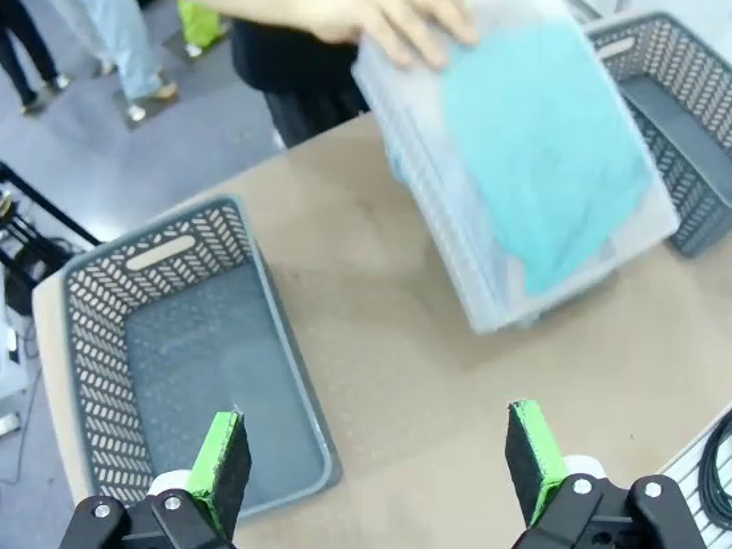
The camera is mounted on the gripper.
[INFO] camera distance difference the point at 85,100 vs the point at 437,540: 175.5 cm
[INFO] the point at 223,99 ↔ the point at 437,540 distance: 200.5 cm
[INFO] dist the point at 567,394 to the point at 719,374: 19.9 cm
